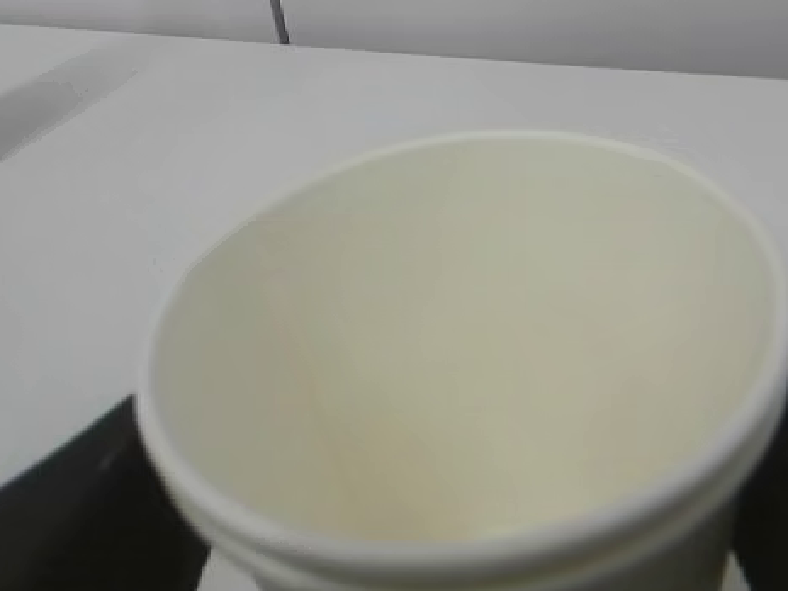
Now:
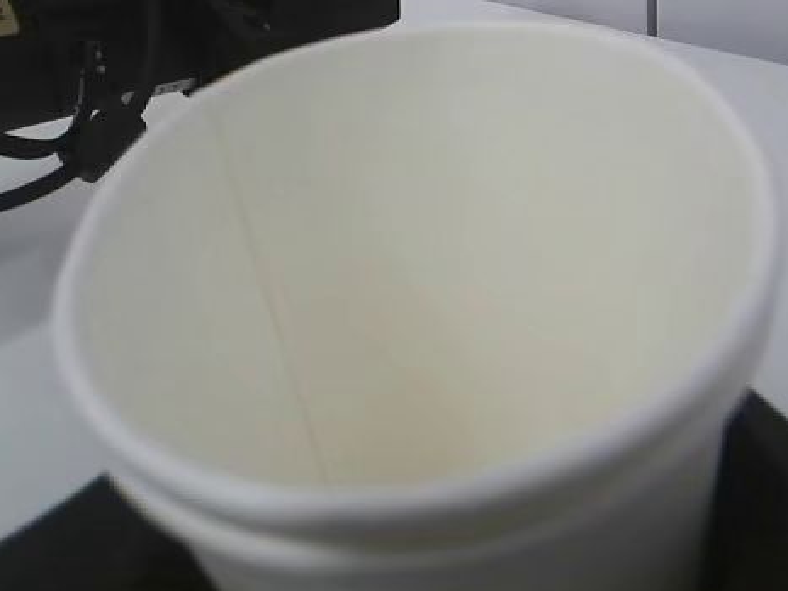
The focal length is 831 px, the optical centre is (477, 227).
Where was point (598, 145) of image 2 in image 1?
out of view
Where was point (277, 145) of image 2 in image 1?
out of view
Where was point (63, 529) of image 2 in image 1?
on the gripper
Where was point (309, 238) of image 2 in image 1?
out of view
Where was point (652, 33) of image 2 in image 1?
[284, 43]
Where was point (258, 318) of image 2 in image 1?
out of view
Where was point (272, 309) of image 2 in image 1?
out of view
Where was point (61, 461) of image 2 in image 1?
out of view
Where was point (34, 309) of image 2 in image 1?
out of view
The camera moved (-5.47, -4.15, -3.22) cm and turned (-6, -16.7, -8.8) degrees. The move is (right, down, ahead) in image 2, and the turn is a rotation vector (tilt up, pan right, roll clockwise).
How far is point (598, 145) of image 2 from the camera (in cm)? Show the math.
In image 1: out of view, so can't triangulate
Depth ≈ 10.9 cm
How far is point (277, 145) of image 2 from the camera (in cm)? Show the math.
In image 1: out of view, so can't triangulate
Depth ≈ 10.9 cm
